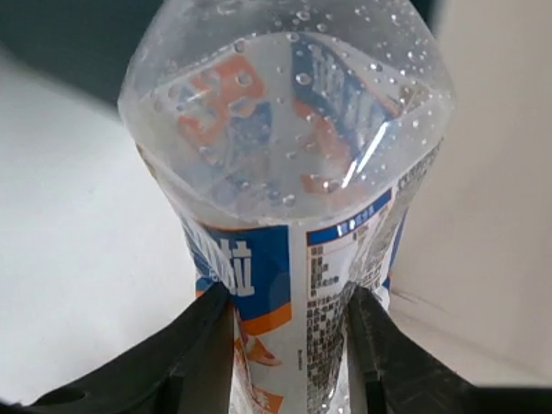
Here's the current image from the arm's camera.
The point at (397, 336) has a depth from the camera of ten centimetres.
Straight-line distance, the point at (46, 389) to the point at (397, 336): fifty-two centimetres.
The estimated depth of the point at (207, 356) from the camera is ten centimetres.
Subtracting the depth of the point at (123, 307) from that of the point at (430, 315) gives fifty-five centimetres.
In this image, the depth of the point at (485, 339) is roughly one hundred six centimetres.
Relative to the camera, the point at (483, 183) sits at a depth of eighty-four centimetres.
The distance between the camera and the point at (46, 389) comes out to fifty-three centimetres.
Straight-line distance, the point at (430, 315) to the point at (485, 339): twelve centimetres.
